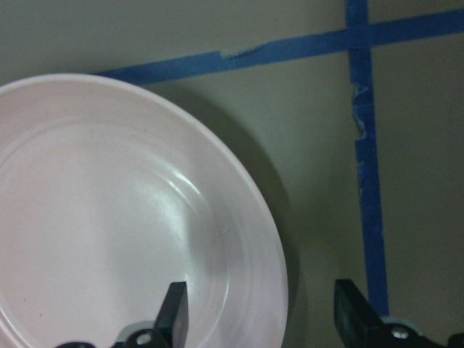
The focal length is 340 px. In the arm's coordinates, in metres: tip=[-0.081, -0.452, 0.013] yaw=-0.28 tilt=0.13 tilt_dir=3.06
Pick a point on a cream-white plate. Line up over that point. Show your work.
Cream-white plate: at (126, 201)
Spot straight below the gripper: (261, 280)
Gap right in the image: about -0.073 m
Gap up in the image: about 0.041 m
Image right, in the arm's axes = (cos(yaw), sin(yaw)) = (cos(-0.28), sin(-0.28)) = (0.961, -0.276)
Image up, in the arm's axes = (-sin(yaw), cos(yaw)) = (0.276, 0.961)
Move = gap right * image right + gap up * image up = -0.073 * (0.961, -0.276) + 0.041 * (0.276, 0.961) = (-0.059, 0.060) m
New position = tip + move = (-0.081, -0.452) + (-0.059, 0.060) = (-0.140, -0.392) m
Length of the move = sqrt((-0.059)^2 + 0.060^2) = 0.084 m
Lined up before the move (within 0.02 m)? 0.084 >= 0.02, so no
